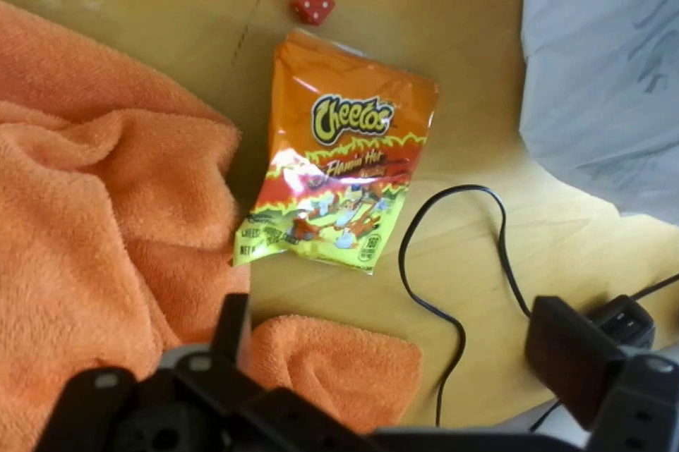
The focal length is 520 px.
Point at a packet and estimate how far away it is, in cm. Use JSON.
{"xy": [350, 161], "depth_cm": 25.6}
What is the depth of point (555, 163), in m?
0.334
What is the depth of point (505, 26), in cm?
31.7
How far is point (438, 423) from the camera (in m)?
0.448
